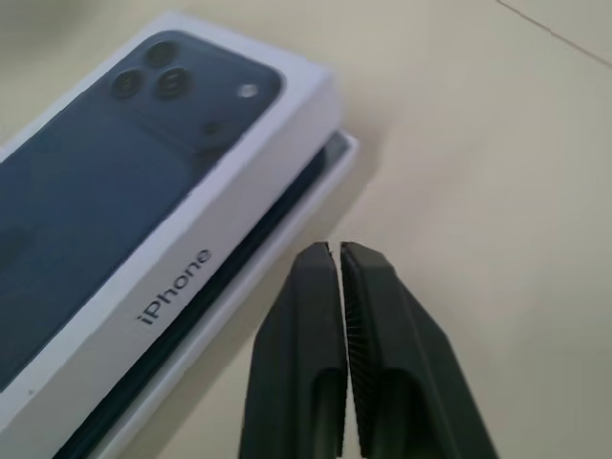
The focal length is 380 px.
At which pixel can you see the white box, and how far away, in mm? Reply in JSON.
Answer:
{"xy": [330, 183], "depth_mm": 150}

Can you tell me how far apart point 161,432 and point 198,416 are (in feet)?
0.04

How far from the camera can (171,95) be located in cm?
13.4

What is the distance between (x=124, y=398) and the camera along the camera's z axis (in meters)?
0.12

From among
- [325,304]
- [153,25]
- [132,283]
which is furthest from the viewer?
[153,25]

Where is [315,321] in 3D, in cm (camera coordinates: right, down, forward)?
(0.2, 1.6, 6.5)

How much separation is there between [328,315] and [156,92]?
11.1 cm

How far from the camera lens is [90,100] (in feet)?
0.45

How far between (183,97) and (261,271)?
6.7 cm

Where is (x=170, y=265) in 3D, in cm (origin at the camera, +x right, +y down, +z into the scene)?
(-3.8, 1.0, 10.9)

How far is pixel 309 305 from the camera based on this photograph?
68 mm

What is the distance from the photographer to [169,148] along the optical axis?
0.12 meters

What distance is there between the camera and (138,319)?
109 mm

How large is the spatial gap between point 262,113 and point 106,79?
0.07 metres

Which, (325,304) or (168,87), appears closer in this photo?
(325,304)

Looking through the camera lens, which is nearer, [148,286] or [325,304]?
[325,304]

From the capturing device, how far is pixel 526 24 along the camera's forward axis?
19.2cm

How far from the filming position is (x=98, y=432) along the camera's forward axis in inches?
4.60
